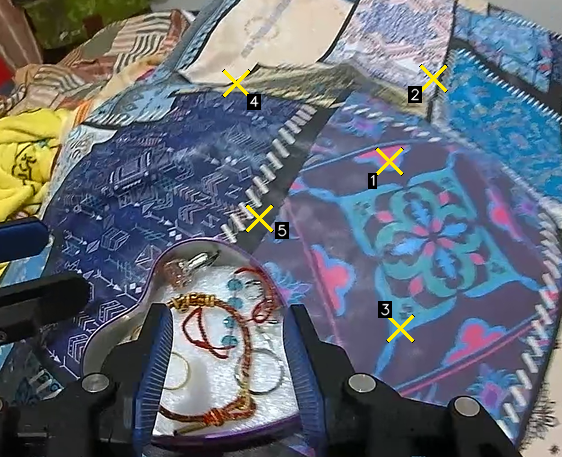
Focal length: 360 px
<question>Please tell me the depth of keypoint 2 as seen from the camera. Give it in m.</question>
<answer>0.447</answer>
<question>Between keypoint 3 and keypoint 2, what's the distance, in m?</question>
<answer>0.405</answer>
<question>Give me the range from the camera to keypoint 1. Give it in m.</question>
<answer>0.227</answer>
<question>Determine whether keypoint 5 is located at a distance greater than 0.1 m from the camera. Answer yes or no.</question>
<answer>yes</answer>
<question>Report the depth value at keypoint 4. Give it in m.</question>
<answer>0.414</answer>
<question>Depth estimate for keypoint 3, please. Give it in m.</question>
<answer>0.181</answer>
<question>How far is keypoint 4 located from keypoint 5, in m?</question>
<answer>0.261</answer>
